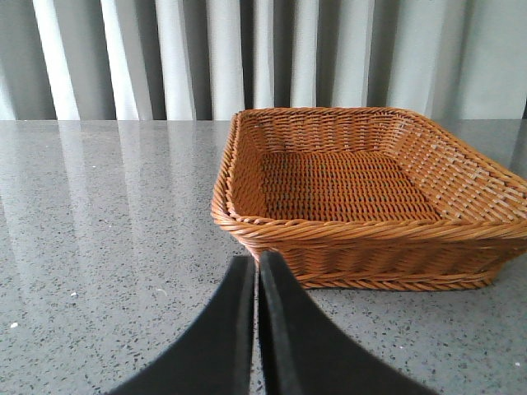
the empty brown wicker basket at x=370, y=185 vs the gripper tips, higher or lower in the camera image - Higher.
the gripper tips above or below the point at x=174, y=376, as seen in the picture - Above.
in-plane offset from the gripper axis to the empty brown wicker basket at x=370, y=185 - Right by 0.13m, then down by 0.09m.
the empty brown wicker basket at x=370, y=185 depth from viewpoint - 0.46m.
